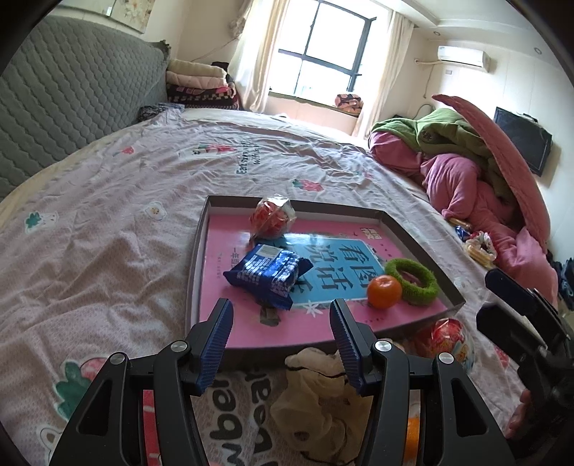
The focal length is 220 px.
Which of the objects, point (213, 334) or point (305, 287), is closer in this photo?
point (213, 334)

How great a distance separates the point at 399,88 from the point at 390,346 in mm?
3592

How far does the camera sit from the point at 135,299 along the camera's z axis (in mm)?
174

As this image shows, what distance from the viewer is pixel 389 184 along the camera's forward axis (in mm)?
627

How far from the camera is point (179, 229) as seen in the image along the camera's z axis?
0.264 m

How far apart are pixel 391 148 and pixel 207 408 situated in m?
1.075

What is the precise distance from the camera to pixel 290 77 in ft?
8.818

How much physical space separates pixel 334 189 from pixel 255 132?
0.466m

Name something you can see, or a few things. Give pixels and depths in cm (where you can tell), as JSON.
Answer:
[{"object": "crinkly blue snack packet", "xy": [269, 270], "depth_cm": 19.9}, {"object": "crumpled cream cloth", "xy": [319, 398], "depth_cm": 11.2}, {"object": "shallow grey-rimmed tray", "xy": [195, 258], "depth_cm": 19.9}, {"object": "small orange mandarin", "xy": [385, 291], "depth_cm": 20.3}, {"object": "fuzzy green ring", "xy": [416, 277]}]

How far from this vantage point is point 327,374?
0.384ft

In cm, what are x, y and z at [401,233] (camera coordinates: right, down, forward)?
(19.5, -2.0, 32.9)

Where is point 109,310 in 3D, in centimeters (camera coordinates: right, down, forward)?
(-16.2, 6.0, 15.3)

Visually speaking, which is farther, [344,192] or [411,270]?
[344,192]

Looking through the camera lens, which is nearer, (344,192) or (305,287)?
(305,287)

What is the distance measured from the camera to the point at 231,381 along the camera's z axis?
137 mm

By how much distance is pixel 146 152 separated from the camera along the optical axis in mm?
428

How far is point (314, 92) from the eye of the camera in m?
2.878

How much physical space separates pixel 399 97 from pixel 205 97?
2699mm
